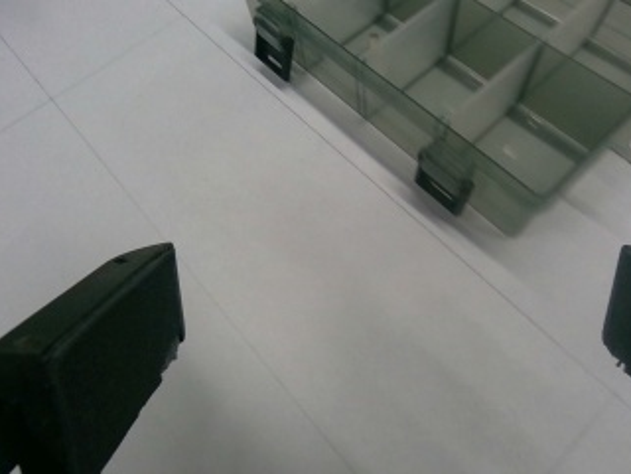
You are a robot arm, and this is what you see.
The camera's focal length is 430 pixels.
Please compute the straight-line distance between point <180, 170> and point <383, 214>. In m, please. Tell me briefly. Best guess: 0.107 metres.
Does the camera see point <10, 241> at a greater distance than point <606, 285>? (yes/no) yes
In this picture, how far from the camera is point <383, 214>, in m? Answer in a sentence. Its depth is about 0.199 metres.
